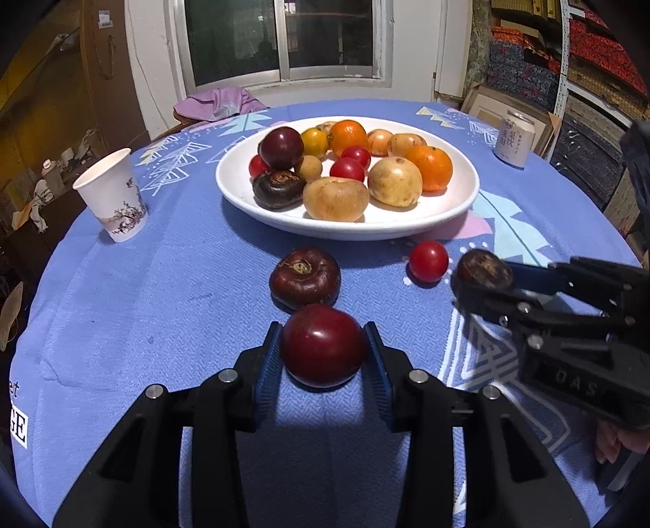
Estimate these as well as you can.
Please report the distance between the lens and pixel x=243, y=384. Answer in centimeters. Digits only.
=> 7.5
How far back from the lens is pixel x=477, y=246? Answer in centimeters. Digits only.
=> 17.8
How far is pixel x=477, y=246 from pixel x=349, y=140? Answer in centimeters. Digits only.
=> 16.4
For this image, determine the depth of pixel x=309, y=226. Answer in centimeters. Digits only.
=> 14.3
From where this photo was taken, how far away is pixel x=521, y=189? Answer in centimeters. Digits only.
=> 25.0
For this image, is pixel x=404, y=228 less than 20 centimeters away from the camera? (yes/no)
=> yes
